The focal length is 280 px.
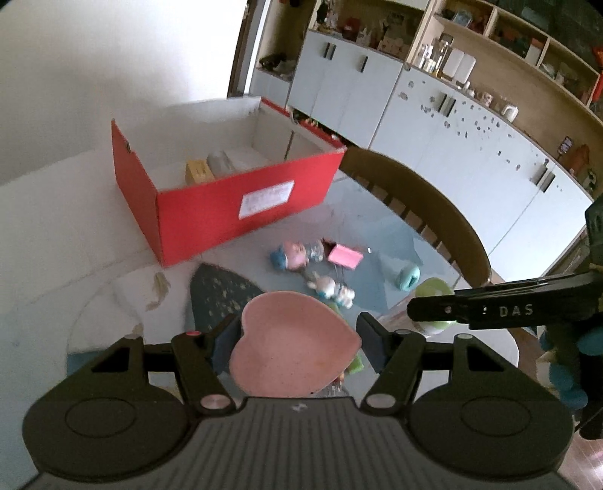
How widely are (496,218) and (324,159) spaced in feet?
5.97

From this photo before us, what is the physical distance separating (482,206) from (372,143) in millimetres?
991

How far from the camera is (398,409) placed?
2.19 inches

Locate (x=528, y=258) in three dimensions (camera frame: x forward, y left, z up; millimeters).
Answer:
(1499, -1622, -58)

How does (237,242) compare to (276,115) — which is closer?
(237,242)

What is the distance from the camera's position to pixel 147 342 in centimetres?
24.0

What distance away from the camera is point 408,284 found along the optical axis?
0.37 m

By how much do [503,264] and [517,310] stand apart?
6.777 ft

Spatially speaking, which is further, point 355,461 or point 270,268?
point 270,268

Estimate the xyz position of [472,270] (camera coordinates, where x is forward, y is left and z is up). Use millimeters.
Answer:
(491, -353, -39)

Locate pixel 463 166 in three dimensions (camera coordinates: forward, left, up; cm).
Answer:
(163.2, -113.4, 57.6)

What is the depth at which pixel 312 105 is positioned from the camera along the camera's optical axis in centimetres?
234.0

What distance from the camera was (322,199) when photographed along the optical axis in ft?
1.52

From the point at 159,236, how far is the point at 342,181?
15.09 inches

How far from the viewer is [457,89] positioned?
143.3 centimetres

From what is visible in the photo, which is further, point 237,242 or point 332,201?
point 332,201

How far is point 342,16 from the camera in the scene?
197.1 centimetres

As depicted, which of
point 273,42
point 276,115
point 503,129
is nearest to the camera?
point 276,115

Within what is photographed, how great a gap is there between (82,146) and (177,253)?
1.05m

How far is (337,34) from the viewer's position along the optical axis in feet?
6.49

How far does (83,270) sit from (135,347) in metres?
0.27

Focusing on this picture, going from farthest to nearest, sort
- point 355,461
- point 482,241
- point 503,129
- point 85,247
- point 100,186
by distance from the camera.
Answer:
point 482,241
point 503,129
point 100,186
point 85,247
point 355,461

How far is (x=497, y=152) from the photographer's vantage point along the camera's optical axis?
141.7 cm
